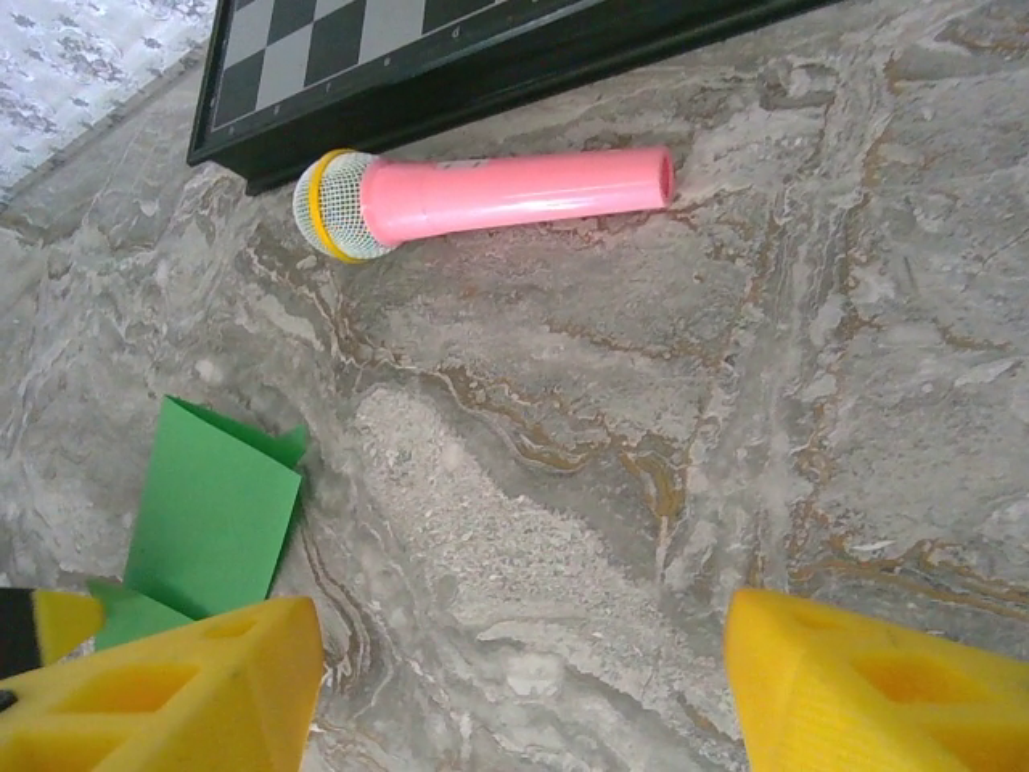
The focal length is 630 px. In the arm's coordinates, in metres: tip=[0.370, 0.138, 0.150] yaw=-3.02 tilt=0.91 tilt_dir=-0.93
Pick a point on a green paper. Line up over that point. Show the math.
Green paper: pixel (222, 486)
Where the gripper would land: (746, 600)
Error right in the picture: about -0.247 m
Error up in the picture: about 0.058 m
Picture right, in the arm's axes = (cos(yaw), sin(yaw)) = (cos(-3.02), sin(-3.02)) = (-0.993, -0.121)
Picture up, in the arm's axes = (-sin(yaw), cos(yaw)) = (0.121, -0.993)
Move = error right * picture right + error up * picture up = -0.247 * (-0.993, -0.121) + 0.058 * (0.121, -0.993) = (0.252, -0.028) m
Goal = tip + move = (0.370, 0.138) + (0.252, -0.028) = (0.622, 0.110) m
Length of the move = sqrt(0.252^2 + (-0.028)^2) = 0.254 m
Lined up before the move (within 0.02 m)? 0.254 >= 0.02, so no
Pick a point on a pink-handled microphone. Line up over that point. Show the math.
Pink-handled microphone: pixel (362, 205)
Where the gripper would land: (746, 600)
Error right in the picture: about -0.129 m
Error up in the picture: about 0.166 m
Picture right, in the arm's axes = (cos(yaw), sin(yaw)) = (cos(-3.02), sin(-3.02)) = (-0.993, -0.121)
Picture up, in the arm's axes = (-sin(yaw), cos(yaw)) = (0.121, -0.993)
Move = error right * picture right + error up * picture up = -0.129 * (-0.993, -0.121) + 0.166 * (0.121, -0.993) = (0.148, -0.149) m
Goal = tip + move = (0.370, 0.138) + (0.148, -0.149) = (0.518, -0.011) m
Length of the move = sqrt(0.148^2 + (-0.149)^2) = 0.210 m
Lined up before the move (within 0.02 m)? 0.210 >= 0.02, so no
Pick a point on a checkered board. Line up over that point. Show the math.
Checkered board: pixel (286, 47)
Where the gripper would land: (746, 600)
Error right in the picture: about -0.189 m
Error up in the picture: about 0.285 m
Picture right, in the arm's axes = (cos(yaw), sin(yaw)) = (cos(-3.02), sin(-3.02)) = (-0.993, -0.121)
Picture up, in the arm's axes = (-sin(yaw), cos(yaw)) = (0.121, -0.993)
Move = error right * picture right + error up * picture up = -0.189 * (-0.993, -0.121) + 0.285 * (0.121, -0.993) = (0.222, -0.260) m
Goal = tip + move = (0.370, 0.138) + (0.222, -0.260) = (0.592, -0.122) m
Length of the move = sqrt(0.222^2 + (-0.260)^2) = 0.342 m
Lined up before the move (within 0.02 m)? 0.342 >= 0.02, so no
